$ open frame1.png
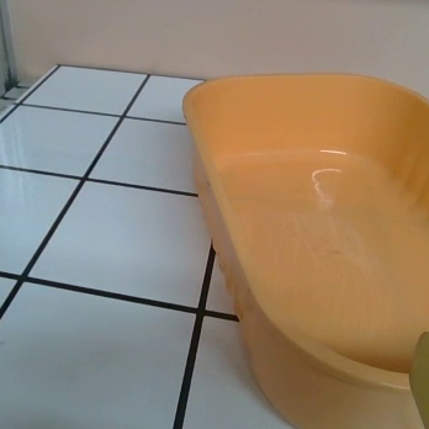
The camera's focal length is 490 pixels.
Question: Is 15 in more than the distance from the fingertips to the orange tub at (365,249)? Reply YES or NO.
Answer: YES

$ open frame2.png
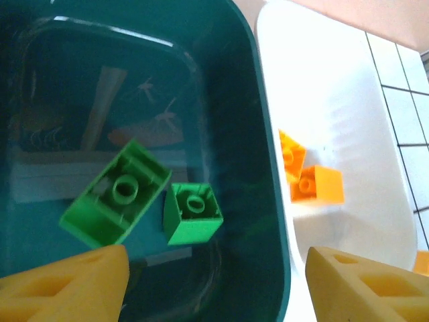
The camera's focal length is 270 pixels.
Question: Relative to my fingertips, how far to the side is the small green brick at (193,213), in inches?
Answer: Left by 0.6 in

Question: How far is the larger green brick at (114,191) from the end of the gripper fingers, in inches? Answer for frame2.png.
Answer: Approximately 3.0 in

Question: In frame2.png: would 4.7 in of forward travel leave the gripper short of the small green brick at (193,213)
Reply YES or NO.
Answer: NO

